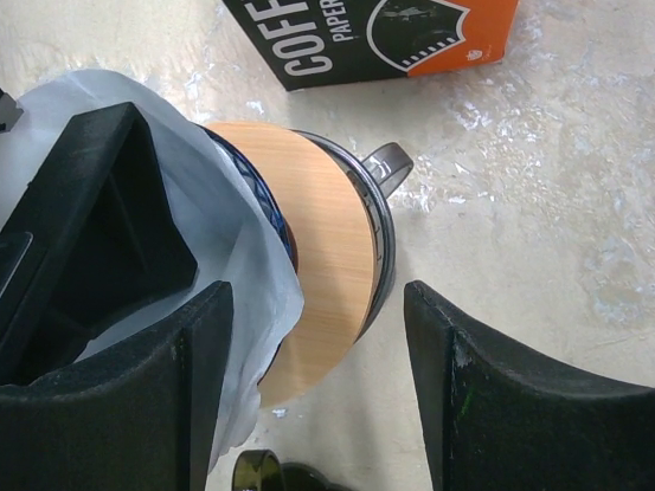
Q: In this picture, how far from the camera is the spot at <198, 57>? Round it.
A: It's roughly 31 cm from the lens.
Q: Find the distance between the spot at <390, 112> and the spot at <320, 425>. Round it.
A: Roughly 19 cm.
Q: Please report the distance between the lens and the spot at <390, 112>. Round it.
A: Maybe 28 cm.
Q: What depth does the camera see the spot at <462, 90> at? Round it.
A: It's about 28 cm away.
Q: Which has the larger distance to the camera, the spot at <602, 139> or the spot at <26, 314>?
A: The spot at <602, 139> is the more distant one.
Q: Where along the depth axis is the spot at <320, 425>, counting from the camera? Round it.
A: 27 cm.
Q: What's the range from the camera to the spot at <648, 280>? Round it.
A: The camera is 25 cm from the spot at <648, 280>.
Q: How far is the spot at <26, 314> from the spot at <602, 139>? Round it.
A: Approximately 28 cm.
